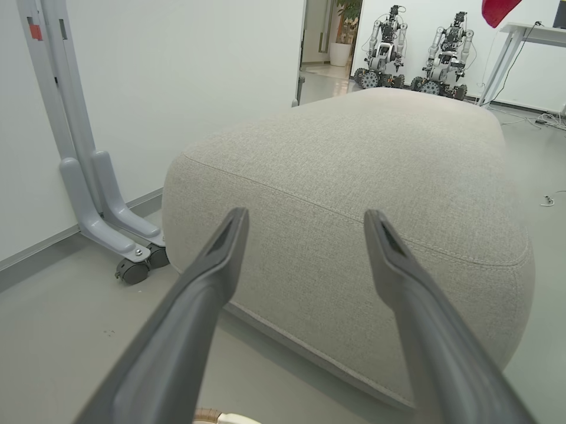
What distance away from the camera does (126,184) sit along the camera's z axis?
2.488 ft

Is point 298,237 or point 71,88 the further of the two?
point 71,88

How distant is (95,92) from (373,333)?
2.319 ft

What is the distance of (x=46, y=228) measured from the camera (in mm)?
623

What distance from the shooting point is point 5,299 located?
1.915ft

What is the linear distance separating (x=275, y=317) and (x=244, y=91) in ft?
2.862

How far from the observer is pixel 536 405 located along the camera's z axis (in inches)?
18.26

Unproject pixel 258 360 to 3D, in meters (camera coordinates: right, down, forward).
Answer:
(-0.042, 0.263, 0.518)

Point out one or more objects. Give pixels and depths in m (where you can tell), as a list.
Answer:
- grey seat (368, 170): 0.386 m
- red garment (501, 8)
- grey wheeled stand (97, 205): 0.698 m

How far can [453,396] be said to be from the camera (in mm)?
52

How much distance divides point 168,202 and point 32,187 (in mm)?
327

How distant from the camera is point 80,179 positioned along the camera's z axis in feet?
2.102

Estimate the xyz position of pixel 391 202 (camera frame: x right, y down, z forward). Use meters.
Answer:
(0.130, -0.012, 0.339)

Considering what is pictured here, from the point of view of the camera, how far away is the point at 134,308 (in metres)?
0.592

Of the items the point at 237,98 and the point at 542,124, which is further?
the point at 542,124

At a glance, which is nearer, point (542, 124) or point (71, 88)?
point (71, 88)

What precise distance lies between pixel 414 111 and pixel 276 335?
598mm

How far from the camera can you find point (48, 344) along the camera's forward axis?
51.4cm
